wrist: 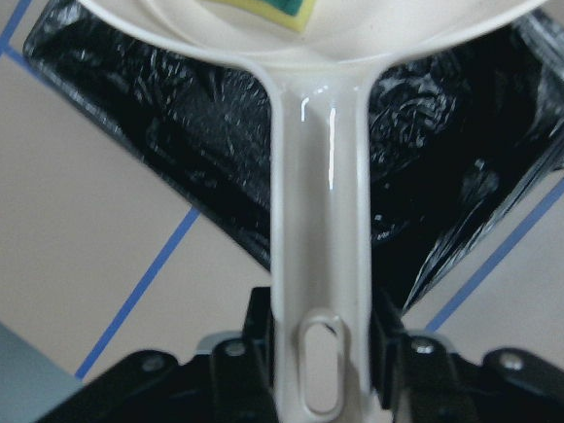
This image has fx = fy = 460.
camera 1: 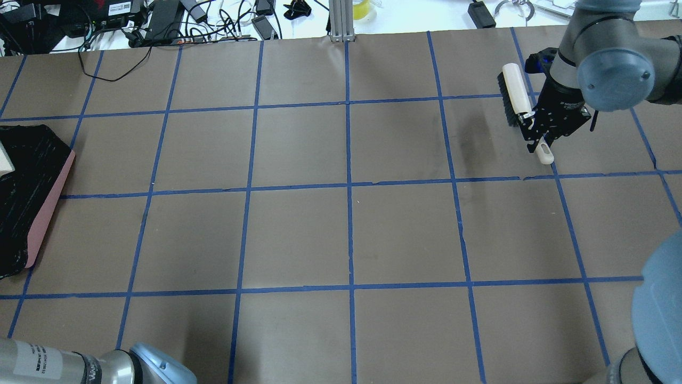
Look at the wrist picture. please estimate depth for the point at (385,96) 0.309 metres.
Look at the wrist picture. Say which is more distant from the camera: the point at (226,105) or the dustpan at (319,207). The point at (226,105).
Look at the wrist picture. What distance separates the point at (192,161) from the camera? 0.331 metres.
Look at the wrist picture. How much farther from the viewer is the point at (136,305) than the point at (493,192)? 0.136 metres.
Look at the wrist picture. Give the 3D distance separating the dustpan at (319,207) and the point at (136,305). 0.340 metres.
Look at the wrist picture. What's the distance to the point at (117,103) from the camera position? 0.328 metres.
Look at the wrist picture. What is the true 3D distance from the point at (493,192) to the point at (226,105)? 0.192 metres.
